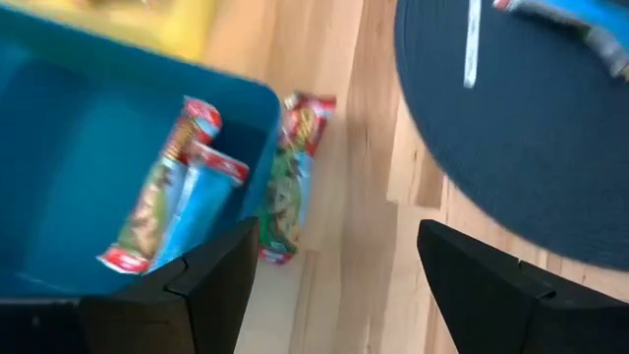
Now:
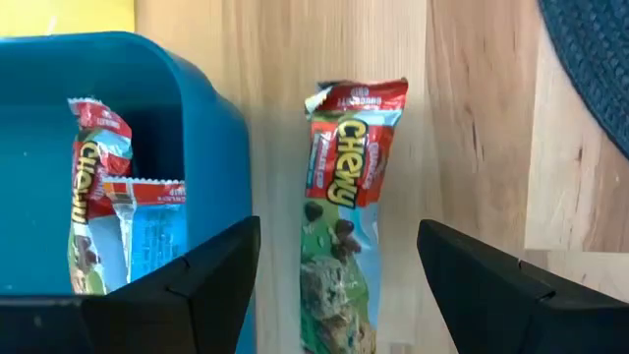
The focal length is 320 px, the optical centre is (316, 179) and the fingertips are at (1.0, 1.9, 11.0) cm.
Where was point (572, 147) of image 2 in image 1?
[412, 151]
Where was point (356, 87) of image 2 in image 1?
[313, 98]
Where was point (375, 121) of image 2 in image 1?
[318, 111]
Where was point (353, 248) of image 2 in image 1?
[298, 174]
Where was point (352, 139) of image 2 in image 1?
[307, 120]
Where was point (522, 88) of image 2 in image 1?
[390, 119]
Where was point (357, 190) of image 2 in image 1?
[305, 144]
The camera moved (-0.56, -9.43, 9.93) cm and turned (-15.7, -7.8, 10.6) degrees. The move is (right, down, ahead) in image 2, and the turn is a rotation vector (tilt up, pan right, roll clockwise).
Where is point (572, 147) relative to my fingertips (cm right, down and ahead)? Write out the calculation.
In image 1: (412, 151)
Lens distortion: small
Corrected for the turn = (412, 151) rotated by (15.7, 7.8, -10.6) degrees = (455, 30)
Disparity in x = 455 - 572 = -117 px
Pixels from centre = 455 - 316 = 139 px
Depth = (focal length × move right - pixels from centre × move ahead) / disparity = (320 × (-0.56) - 139 × 9.93) / (-117) = (-179.2 - 1380.27) / (-117) = -1559.47 / (-117) = 13.3 cm
Right of the camera ≈ 10.8 cm
Down from the camera ≈ -1.4 cm
Offset = (right, down, depth) - fingertips = (10.8, -1.4, 13.3) - (1.0, 1.9, 11.0) = (9.8, -3.3, 2.3) cm
Between the fingers? no
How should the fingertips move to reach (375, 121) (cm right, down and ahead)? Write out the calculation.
In image 1: (318, 111)
Lens distortion: small
Corrected for the turn = (318, 111) rotated by (15.7, 7.8, -10.6) degrees = (342, 7)
Disparity in y = 7 - 121 = -114 px
Pixels from centre = 7 - 179 = -172 px
Depth = (focal length × move down - pixels from centre × move ahead) / disparity = (320 × (-9.43) - (-172) × 9.93) / (-114) = (-3017.6 - (-1707.96)) / (-114) = -1309.64 / (-114) = 11.5 cm
Right of the camera = (x - centre x) × depth / focal length = (375 - 316) × 11.5 / 320 = 2.1 cm
Down from the camera = (y - centre y) × depth / focal length = (121 - 179) × 11.5 / 320 = -2.1 cm
Offset = (right, down, depth) - fingertips = (2.1, -2.1, 11.5) - (1.0, 1.9, 11.0) = (1.1, -4.0, 0.5) cm
Between the fingers? no
